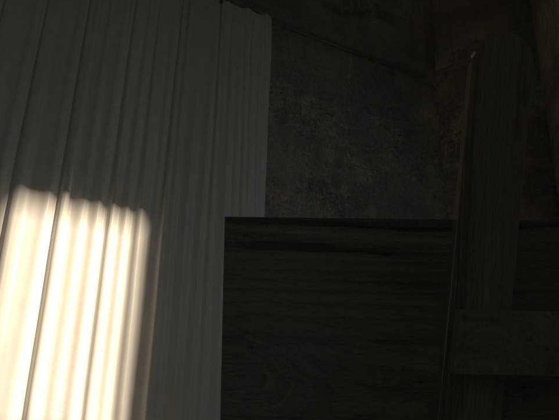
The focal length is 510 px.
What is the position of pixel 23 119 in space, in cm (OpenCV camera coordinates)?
(-354, -124, 734)

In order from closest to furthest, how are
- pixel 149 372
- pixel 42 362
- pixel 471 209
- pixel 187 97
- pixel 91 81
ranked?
pixel 471 209
pixel 42 362
pixel 149 372
pixel 91 81
pixel 187 97

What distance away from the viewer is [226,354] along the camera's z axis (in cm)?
39

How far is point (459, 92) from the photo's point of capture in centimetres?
1113

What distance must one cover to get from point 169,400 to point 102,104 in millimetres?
4412

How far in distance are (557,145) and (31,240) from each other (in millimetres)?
8193

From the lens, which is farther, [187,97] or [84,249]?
[187,97]

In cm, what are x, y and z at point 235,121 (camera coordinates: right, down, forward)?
(-73, -143, 873)

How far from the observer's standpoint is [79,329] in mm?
6483

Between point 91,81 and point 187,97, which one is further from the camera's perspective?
point 187,97

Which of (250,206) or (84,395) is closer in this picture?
(84,395)

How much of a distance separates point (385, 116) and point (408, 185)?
1479mm

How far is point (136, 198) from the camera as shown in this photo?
7561mm

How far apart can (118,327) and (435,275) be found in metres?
6.89

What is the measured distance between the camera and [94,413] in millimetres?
6175

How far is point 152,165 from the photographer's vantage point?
25.7ft

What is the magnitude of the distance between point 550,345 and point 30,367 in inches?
271

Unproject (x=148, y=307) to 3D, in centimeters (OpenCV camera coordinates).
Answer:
(-182, 135, 699)

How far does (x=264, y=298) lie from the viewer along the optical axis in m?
0.40

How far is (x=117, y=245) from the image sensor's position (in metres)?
7.14

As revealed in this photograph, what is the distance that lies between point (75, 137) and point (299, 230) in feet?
25.1

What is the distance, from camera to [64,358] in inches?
248

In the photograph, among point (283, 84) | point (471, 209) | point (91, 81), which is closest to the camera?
point (471, 209)
